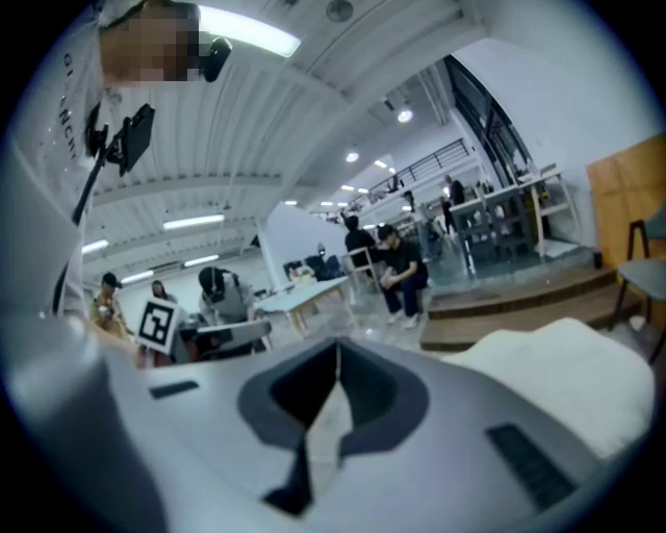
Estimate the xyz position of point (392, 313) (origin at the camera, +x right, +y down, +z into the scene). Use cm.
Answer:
(67.1, 63.4, 177.5)

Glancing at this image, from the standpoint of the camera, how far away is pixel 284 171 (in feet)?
8.51

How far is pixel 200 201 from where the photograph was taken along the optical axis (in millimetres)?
2340

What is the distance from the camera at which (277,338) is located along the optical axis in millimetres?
2444

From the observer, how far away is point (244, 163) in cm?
205.0

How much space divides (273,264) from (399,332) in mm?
3367

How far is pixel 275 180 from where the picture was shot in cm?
270.1

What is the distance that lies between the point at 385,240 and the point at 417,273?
50.4 cm

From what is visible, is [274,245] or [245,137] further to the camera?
[274,245]

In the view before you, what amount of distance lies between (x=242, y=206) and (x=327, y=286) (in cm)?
319.2

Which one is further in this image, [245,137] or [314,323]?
[314,323]

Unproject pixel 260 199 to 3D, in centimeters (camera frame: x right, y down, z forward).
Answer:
(-177.5, -143.9, 330.3)

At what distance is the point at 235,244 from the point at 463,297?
580.1 centimetres

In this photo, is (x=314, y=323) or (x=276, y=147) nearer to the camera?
(x=276, y=147)

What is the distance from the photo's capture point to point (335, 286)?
1534 millimetres

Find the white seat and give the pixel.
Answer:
(562,384)

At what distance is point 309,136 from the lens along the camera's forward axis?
1.96 meters

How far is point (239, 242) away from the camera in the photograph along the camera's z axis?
15.676ft
